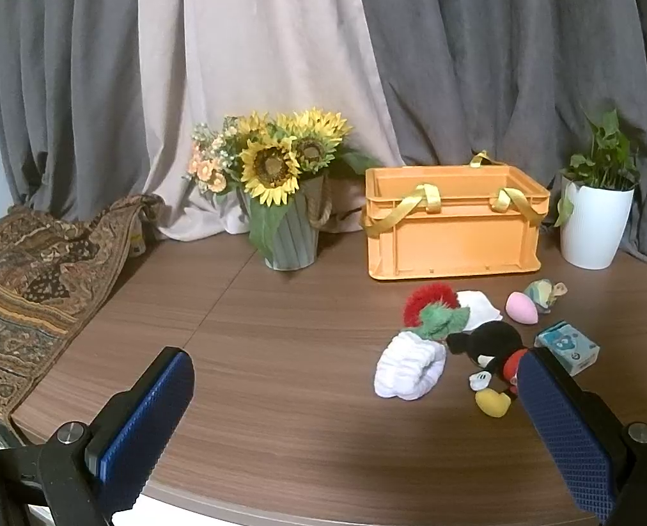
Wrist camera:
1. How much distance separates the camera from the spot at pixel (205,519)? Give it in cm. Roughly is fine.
~31 centimeters
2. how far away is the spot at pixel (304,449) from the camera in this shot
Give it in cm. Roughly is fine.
~36 centimeters
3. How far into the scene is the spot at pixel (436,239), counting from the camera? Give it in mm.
~591 millimeters
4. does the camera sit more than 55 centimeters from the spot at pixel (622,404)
nope
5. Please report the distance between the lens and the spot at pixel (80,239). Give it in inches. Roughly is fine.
~31 inches
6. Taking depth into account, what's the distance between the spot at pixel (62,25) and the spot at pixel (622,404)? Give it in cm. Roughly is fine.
~124 centimeters
